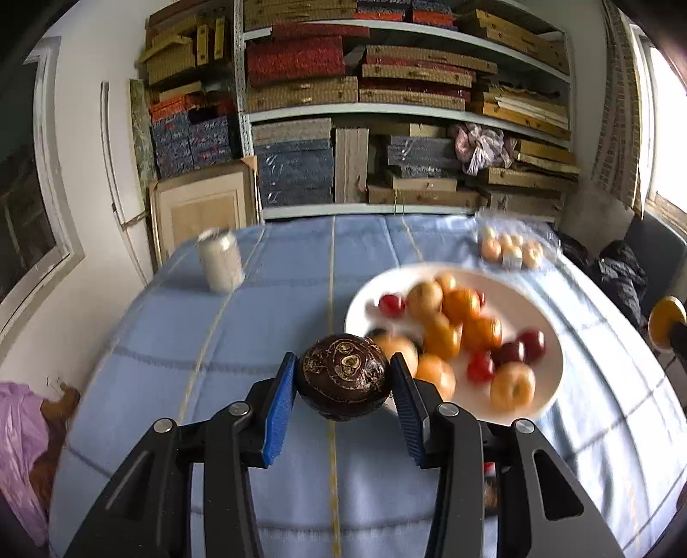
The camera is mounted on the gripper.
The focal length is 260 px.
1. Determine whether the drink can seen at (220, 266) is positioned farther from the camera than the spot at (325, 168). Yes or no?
No.
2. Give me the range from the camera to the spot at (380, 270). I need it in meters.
0.425 m.
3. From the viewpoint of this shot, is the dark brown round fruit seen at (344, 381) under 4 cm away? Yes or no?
No.
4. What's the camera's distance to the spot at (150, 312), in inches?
13.2 in.
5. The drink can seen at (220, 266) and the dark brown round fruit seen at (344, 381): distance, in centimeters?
32.6 cm.
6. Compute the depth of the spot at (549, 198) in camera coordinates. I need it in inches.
45.3 in.
